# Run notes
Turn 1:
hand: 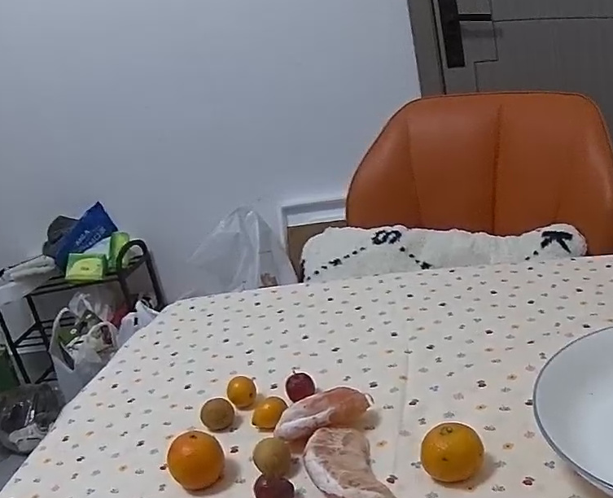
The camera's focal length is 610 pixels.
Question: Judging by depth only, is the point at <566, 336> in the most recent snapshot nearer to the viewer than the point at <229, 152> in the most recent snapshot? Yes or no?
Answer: Yes.

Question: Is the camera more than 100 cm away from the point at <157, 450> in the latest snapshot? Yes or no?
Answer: No.

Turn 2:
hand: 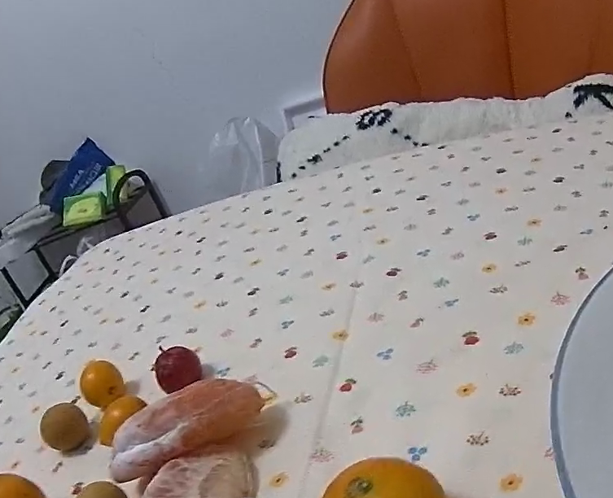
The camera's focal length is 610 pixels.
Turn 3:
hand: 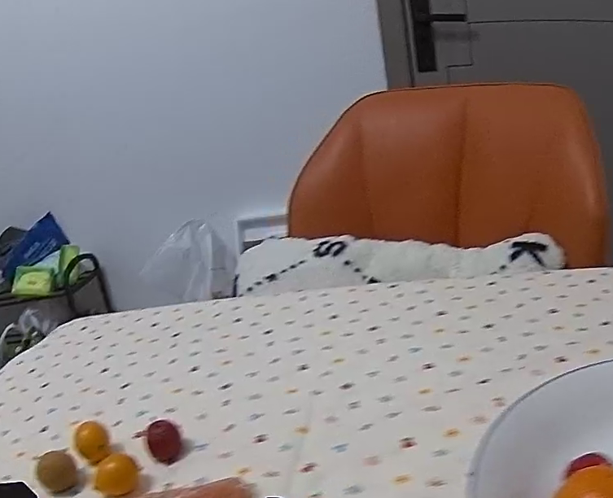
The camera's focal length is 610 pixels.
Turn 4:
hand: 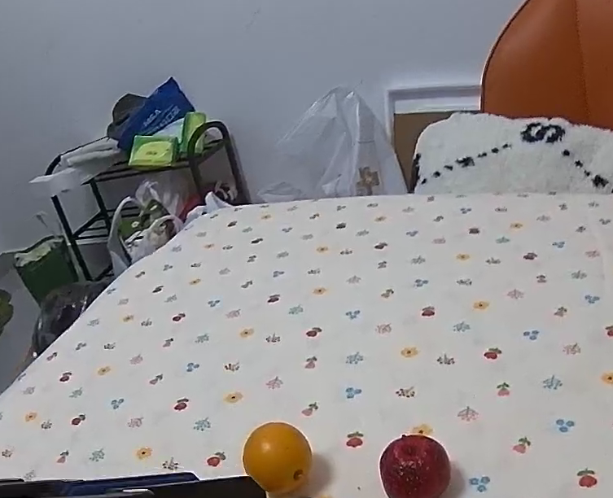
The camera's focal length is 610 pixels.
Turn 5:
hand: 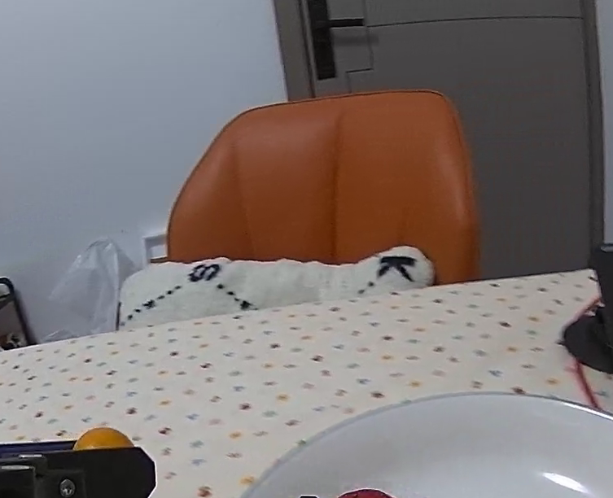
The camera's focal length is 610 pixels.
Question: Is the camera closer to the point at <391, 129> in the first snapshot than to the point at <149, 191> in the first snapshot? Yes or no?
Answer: Yes.

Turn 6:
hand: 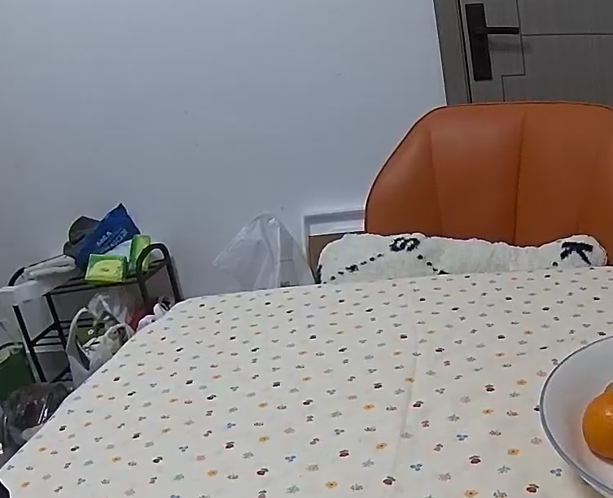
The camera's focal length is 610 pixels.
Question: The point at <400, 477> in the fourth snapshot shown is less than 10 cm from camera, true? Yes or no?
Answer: No.

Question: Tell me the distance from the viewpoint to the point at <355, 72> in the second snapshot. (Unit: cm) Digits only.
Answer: 80.1

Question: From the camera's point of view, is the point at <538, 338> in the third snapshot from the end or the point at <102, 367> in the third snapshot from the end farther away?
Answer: point at <102, 367> in the third snapshot from the end

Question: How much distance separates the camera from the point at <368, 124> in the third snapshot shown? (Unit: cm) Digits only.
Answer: 91.6

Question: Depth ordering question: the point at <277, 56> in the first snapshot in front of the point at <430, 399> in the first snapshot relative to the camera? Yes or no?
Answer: No.

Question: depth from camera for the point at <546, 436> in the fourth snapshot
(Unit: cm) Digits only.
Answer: 20.3

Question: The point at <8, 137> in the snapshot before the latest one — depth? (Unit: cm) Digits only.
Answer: 176.2

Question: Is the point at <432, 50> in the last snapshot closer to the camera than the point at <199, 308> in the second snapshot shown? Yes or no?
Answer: No.

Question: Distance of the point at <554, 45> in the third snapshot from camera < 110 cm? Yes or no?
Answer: No.

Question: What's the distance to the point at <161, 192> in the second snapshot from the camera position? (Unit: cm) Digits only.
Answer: 200.0

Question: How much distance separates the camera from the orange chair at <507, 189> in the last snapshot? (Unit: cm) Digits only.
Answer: 96.4

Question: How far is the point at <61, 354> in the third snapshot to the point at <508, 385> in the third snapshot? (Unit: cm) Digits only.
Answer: 40.3

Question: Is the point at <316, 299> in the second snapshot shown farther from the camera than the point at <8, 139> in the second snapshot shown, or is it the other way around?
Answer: point at <8, 139> in the second snapshot shown

